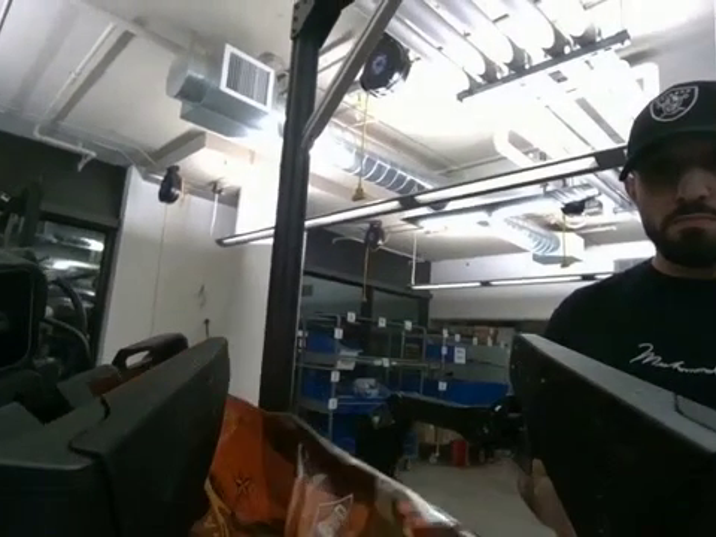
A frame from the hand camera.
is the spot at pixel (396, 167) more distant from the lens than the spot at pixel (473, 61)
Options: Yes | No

Yes

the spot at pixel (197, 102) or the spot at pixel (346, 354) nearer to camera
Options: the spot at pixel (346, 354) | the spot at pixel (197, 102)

the spot at pixel (197, 102)

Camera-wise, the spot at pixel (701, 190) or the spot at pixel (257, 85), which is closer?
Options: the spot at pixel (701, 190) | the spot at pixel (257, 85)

the spot at pixel (701, 190)

